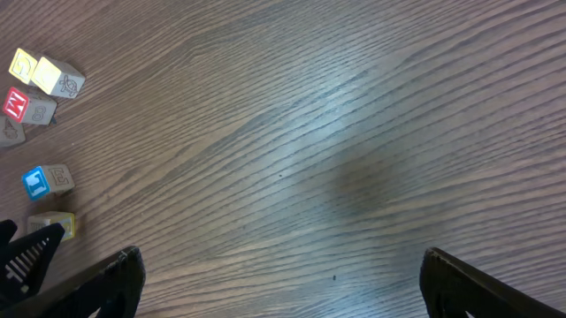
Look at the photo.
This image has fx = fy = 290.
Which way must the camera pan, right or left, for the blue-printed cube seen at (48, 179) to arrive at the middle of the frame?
Left
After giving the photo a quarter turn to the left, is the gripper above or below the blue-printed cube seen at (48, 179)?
Above
